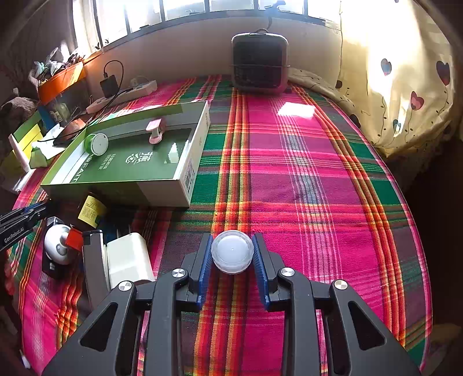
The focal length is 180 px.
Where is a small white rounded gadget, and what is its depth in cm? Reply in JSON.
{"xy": [232, 251], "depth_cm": 10.9}
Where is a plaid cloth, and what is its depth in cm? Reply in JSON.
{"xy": [286, 169], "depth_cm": 17.7}
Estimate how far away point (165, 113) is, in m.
0.229
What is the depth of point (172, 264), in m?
0.122
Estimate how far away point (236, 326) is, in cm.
9.2
